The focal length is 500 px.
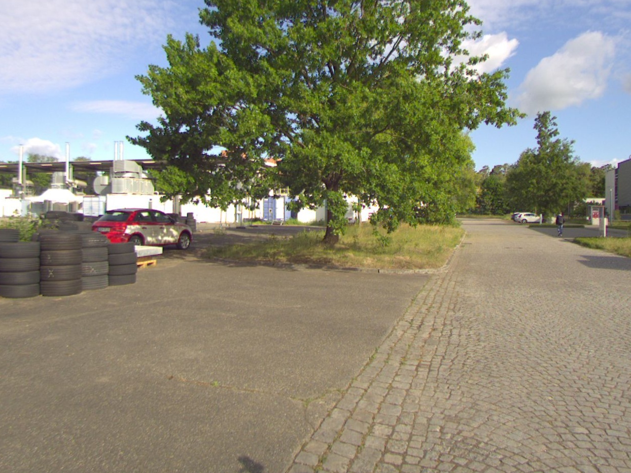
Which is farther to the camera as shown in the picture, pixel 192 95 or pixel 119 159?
pixel 119 159

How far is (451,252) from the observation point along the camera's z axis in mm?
17753

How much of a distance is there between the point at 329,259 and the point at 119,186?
4754 centimetres

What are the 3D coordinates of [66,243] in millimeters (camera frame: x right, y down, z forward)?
(-4283, 107, 8490)

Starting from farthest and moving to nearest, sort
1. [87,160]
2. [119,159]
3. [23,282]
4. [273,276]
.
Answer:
[87,160], [119,159], [273,276], [23,282]

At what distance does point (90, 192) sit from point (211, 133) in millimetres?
59317

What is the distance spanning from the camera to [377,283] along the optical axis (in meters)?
10.6

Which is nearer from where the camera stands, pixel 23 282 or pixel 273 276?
pixel 23 282

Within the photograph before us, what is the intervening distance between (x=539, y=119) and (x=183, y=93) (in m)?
61.6

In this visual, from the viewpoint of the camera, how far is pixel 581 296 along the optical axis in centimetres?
938

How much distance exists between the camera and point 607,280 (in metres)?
11.4

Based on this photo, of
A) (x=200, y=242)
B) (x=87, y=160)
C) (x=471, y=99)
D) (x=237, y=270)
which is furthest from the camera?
(x=87, y=160)

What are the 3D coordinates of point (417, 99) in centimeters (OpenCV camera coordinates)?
(267, -345, 1313)

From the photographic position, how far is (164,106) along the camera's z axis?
36.9 ft

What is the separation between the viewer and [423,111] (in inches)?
473

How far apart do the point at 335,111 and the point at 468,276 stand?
5.00 metres

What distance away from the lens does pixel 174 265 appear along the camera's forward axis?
13303mm

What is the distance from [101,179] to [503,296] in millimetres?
59183

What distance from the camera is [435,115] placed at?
1186cm

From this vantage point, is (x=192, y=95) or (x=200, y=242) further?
(x=200, y=242)

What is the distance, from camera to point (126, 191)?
55.4 meters

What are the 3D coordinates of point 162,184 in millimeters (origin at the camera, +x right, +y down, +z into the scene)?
(-3932, -1296, 12723)

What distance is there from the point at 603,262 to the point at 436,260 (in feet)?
17.0
